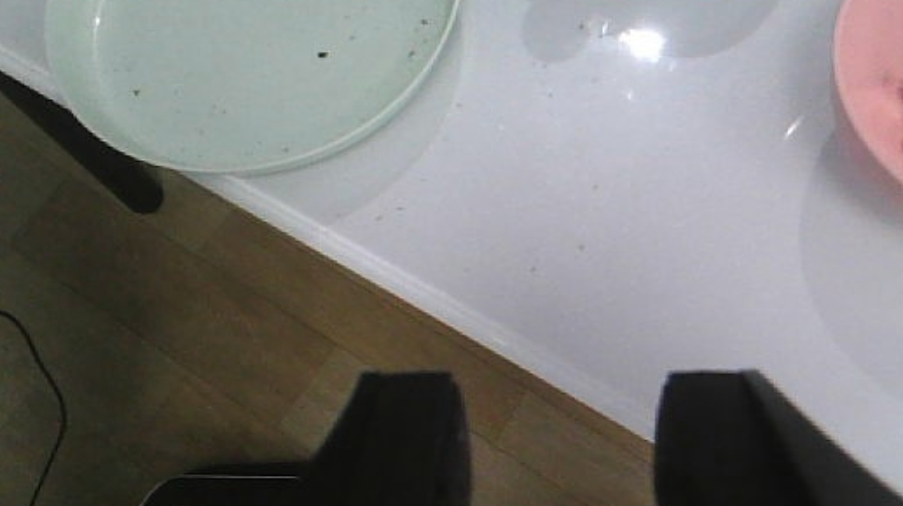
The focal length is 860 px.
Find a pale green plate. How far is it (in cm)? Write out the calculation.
Pixel: (254, 6)
Opposite edges: (49, 0), (456, 0)
Size in pixels = 456 - 49 = 407 px
True size ≈ 18.3 cm
Depth = focal length · true size / size in pixels = 860 · 18.3 / 407 = 38.7 cm
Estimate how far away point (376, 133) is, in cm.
37.4
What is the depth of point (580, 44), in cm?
38.6
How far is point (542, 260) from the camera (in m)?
0.347
